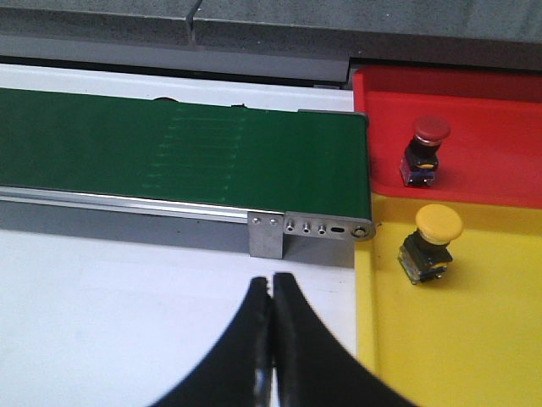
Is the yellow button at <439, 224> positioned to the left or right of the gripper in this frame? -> right
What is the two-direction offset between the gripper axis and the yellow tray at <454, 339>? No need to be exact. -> 15 centimeters right / 17 centimeters down
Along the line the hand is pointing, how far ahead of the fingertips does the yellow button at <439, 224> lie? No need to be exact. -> roughly 22 centimeters
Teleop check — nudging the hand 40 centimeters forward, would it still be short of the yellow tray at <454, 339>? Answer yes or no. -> no
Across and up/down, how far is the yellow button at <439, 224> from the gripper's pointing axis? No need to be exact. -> 14 centimeters right / 7 centimeters down
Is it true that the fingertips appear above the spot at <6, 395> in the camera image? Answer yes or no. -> yes
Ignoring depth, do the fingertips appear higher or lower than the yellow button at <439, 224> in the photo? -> lower
